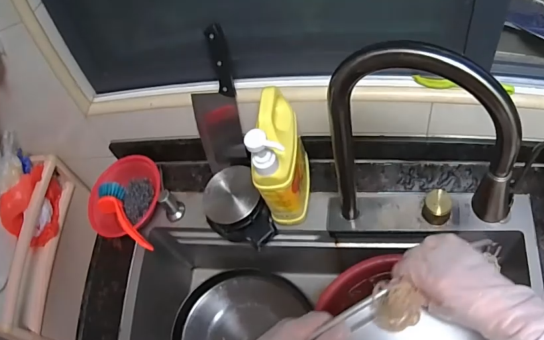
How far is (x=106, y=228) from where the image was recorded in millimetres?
769

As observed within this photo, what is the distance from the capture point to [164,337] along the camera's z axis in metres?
0.778

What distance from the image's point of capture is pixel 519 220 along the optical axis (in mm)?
597

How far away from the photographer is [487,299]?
0.329 m

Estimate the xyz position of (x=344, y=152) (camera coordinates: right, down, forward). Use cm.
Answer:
(9.5, -2.3, 53.1)

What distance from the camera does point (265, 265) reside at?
2.902ft

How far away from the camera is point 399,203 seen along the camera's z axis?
0.675 meters

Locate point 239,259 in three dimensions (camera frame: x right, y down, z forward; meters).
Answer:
(-0.077, 0.196, 0.899)

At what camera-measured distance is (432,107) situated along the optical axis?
62.3 centimetres

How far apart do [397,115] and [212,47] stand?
320 mm

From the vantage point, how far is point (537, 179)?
2.063 ft

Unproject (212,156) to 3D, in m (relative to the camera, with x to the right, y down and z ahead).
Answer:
(-0.116, -0.027, 0.775)

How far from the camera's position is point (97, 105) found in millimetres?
775
